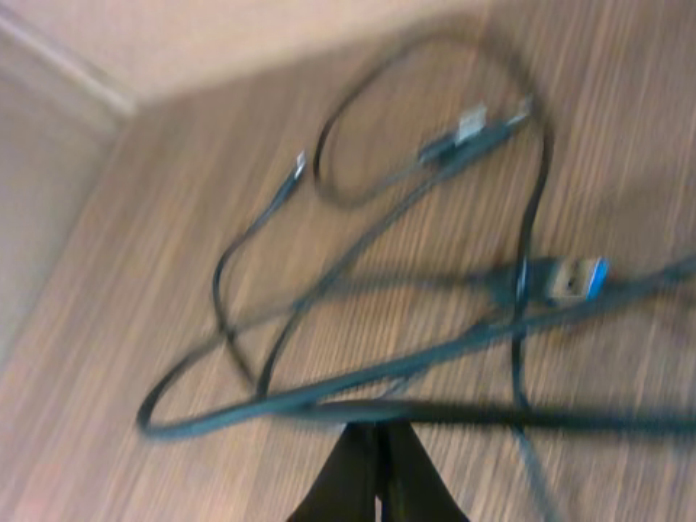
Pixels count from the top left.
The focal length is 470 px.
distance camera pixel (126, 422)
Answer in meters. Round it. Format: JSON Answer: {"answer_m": 0.28}
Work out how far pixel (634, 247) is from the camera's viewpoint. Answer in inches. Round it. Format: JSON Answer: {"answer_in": 6}
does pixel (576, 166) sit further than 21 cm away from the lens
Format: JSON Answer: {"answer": false}
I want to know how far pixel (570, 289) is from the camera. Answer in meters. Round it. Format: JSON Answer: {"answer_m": 0.15}
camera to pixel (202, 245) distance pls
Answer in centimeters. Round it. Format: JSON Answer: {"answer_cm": 31}
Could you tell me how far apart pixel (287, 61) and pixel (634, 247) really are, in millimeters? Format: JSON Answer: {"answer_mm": 264}
